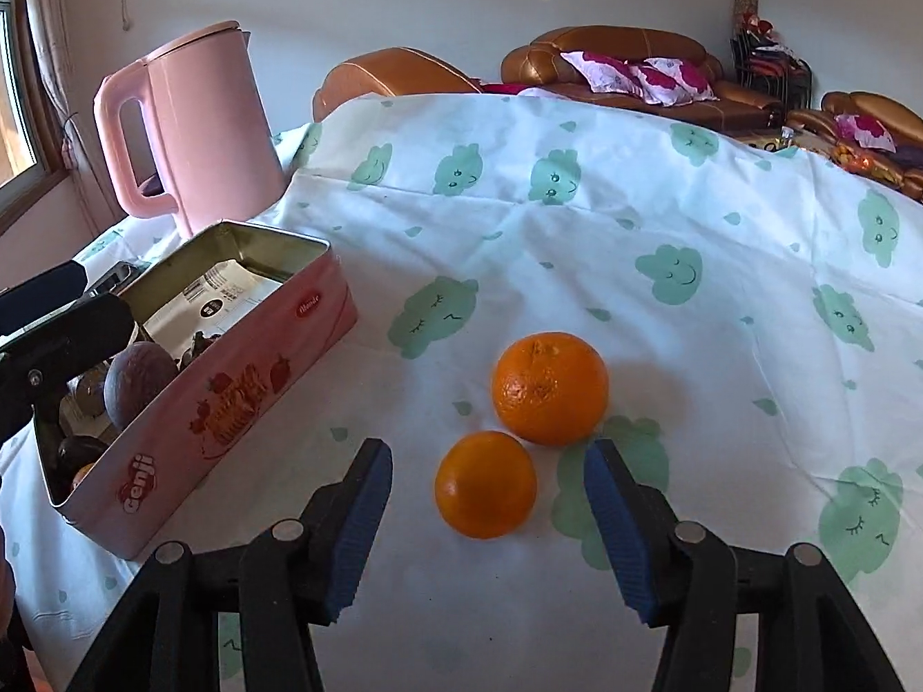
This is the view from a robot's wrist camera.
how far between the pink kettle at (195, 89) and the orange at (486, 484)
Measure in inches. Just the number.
16.5
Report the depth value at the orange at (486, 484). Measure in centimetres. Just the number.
12.8
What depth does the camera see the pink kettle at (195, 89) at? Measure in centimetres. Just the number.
27.7
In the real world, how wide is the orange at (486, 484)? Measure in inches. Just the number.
1.3
